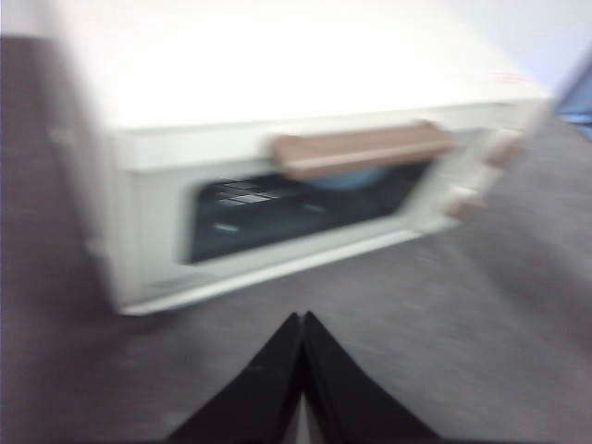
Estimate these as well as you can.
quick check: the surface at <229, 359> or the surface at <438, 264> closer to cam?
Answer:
The surface at <229, 359>.
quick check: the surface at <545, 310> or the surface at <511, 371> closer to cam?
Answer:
The surface at <511, 371>.
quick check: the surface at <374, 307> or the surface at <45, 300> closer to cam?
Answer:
The surface at <45, 300>.
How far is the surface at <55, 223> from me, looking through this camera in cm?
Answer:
Approximately 37.6cm.
